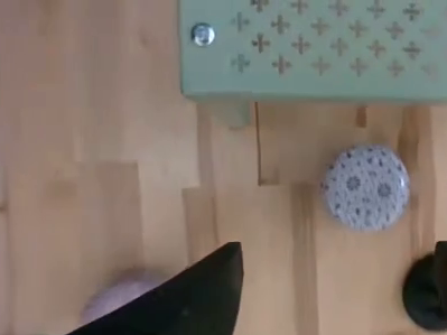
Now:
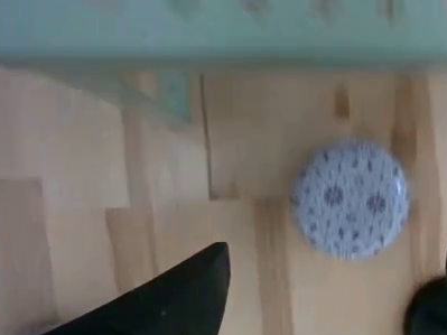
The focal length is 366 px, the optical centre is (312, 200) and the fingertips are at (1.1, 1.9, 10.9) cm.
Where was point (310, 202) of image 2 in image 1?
[336, 187]
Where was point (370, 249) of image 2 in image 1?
[379, 224]
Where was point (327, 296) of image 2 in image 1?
[344, 261]
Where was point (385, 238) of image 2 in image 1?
[391, 216]
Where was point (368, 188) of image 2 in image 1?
[378, 179]
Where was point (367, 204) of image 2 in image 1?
[377, 191]
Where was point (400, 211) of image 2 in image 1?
[402, 197]
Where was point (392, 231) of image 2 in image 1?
[396, 212]
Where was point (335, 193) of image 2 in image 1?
[354, 181]
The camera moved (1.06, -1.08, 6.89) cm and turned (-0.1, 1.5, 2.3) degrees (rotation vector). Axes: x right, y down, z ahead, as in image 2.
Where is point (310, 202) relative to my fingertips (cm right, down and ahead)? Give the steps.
In image 1: (336, 187)
Lens distortion: small
With the camera's turn undone = (336, 187) rotated by (0.1, -1.5, -2.3) degrees = (326, 186)
Disparity in x = 326 − 310 = 16 px
Pixels from centre = 326 − 312 = 14 px
Depth = (focal length × move right − pixels from centre × move ahead) / disparity = (366 × 1.06 − 14 × 6.89) / 16 = (387.96 − 96.46) / 16 = 291.5 / 16 = 18.2 cm
Right of the camera = (x − centre x) × depth / focal length = (310 − 312) × 18.2 / 366 = -0.1 cm
Down from the camera = (y − centre y) × depth / focal length = (202 − 200) × 18.2 / 366 = 0.1 cm
From the fingertips = (right, down, depth) − fingertips = (-0.1, 0.1, 18.2) − (1.1, 1.9, 10.9) = (-1.2, -1.8, 7.3) cm
Is that point where the fingertips would close? no
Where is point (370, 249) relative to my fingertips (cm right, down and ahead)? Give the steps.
In image 1: (379, 224)
Lens distortion: small
With the camera's turn undone = (379, 224) rotated by (0.1, -1.5, -2.3) degrees = (370, 221)
Disparity in y = 221 − 249 = -28 px
Pixels from centre = 221 − 200 = 21 px
Depth = (focal length × move down − pixels from centre × move ahead) / disparity = (366 × (-1.08) − 21 × 6.89) / (-28) = (-395.28 − 144.69) / (-28) = -539.97 / (-28) = 19.3 cm
Right of the camera = (x − centre x) × depth / focal length = (370 − 312) × 19.3 / 366 = 3.1 cm
Down from the camera = (y − centre y) × depth / focal length = (249 − 200) × 19.3 / 366 = 2.6 cm
From the fingertips = (right, down, depth) − fingertips = (3.1, 2.6, 19.3) − (1.1, 1.9, 10.9) = (2.0, 0.7, 8.4) cm
Is that point where the fingertips would close? no
